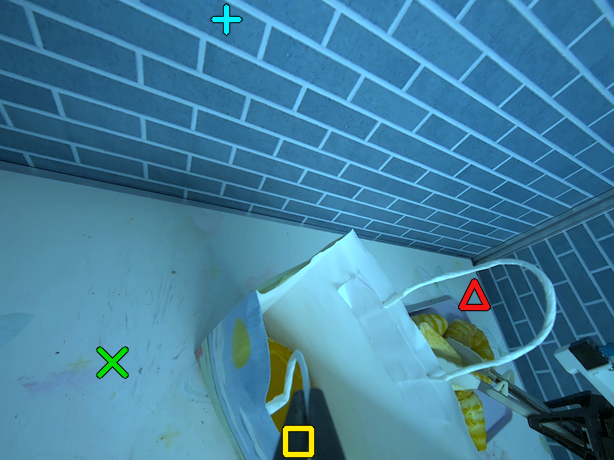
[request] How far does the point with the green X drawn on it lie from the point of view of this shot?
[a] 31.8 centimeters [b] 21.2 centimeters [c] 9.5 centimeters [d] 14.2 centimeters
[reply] [a] 31.8 centimeters
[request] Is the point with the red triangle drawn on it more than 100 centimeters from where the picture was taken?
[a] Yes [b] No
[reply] [b] No
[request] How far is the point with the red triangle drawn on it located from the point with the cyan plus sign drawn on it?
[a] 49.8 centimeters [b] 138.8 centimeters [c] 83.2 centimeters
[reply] [c] 83.2 centimeters
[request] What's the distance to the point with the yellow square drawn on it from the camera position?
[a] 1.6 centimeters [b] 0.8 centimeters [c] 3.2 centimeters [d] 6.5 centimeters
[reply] [d] 6.5 centimeters
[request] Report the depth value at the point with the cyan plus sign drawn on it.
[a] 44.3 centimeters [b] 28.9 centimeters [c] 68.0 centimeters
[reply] [b] 28.9 centimeters
